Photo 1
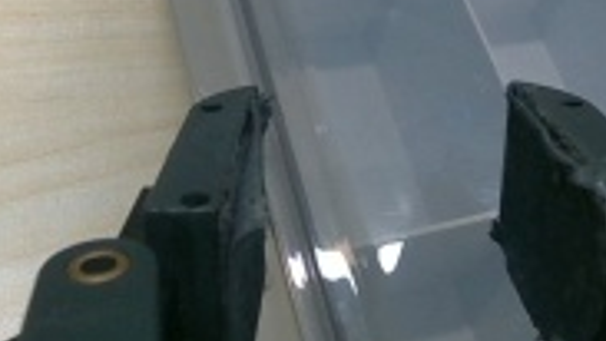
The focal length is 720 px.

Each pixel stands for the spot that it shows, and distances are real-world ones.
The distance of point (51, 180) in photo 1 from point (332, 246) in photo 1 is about 12.0 cm.
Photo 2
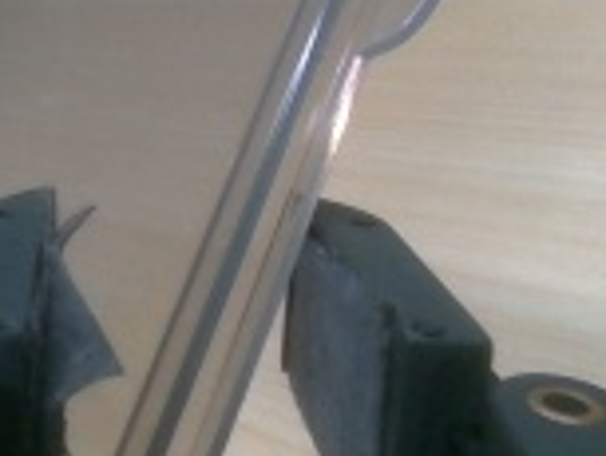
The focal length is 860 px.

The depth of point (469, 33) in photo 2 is 21.1 cm.
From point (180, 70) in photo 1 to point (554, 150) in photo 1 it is 14.1 cm.
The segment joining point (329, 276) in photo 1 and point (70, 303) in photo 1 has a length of 3.0 cm.
